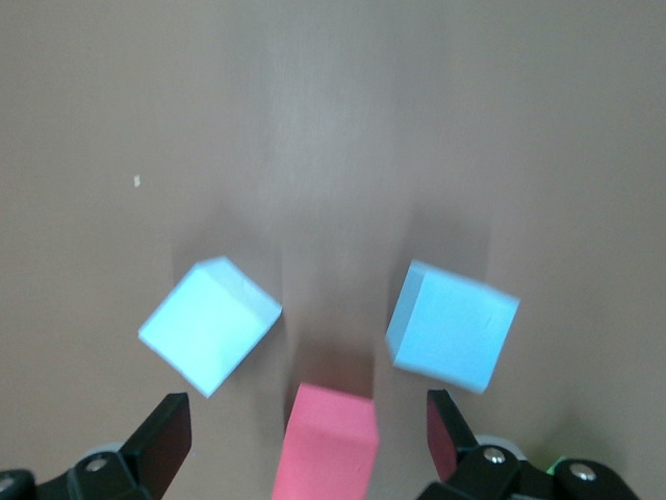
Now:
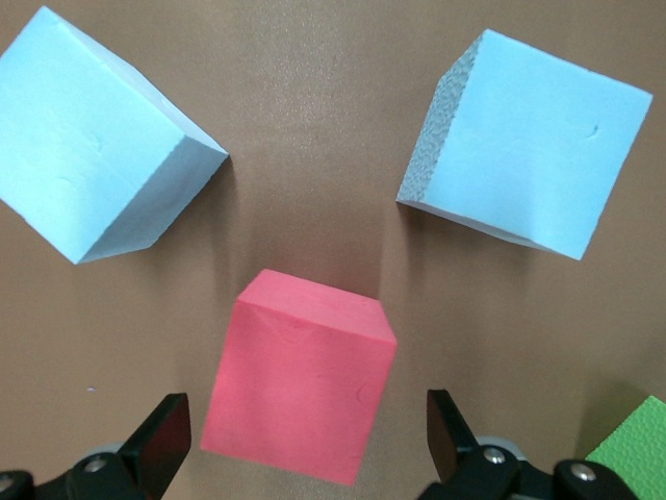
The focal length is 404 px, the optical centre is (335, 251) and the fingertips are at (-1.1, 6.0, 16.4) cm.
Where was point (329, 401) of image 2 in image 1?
[342, 475]
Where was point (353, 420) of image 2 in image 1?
[356, 485]
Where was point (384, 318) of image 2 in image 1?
[374, 416]
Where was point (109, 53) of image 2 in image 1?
[226, 269]
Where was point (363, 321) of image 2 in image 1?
[360, 423]
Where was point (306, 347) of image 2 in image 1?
[329, 442]
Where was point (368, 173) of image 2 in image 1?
[368, 315]
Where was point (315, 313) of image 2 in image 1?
[333, 422]
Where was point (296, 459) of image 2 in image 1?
out of view
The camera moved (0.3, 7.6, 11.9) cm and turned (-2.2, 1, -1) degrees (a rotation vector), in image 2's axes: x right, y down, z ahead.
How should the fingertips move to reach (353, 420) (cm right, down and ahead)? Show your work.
Same point in image 1: (356, 485)
Lens distortion: too large to triangulate
Depth ≈ 14.5 cm
Right of the camera = (x − centre x) × depth ÷ focal length = (353 − 335) × 14.5 ÷ 404 = 0.6 cm
Down from the camera = (y − centre y) × depth ÷ focal length = (420 − 251) × 14.5 ÷ 404 = 6.1 cm
Offset = (right, down, depth) − fingertips = (0.6, 6.1, 14.5) − (-1.1, 6.0, 16.4) = (1.7, 0.1, -1.9) cm
Between the fingers? yes
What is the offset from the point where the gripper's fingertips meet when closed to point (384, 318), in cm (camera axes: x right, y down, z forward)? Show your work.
Same point in image 1: (374, 416)
Lens distortion: small
With the camera's turn undone = (374, 416) rotated by (2.2, -1, 1) degrees = (364, 399)
Parallax in y = 399 − 318 = 81 px
Pixels from centre = 399 − 251 = 148 px
Depth = (focal length × move down − pixels from centre × move ahead) ÷ parallax = (404 × 7.6 − 148 × 11.9) ÷ 81 = (3070.4 − 1761.2) ÷ 81 = 1309.2 ÷ 81 = 16.2 cm
Right of the camera = (x − centre x) × depth ÷ focal length = (384 − 335) × 16.2 ÷ 404 = 2.0 cm
Down from the camera = (y − centre y) × depth ÷ focal length = (318 − 251) × 16.2 ÷ 404 = 2.7 cm
Offset = (right, down, depth) − fingertips = (2.0, 2.7, 16.2) − (-1.1, 6.0, 16.4) = (3.1, -3.3, -0.2) cm
Between the fingers? no
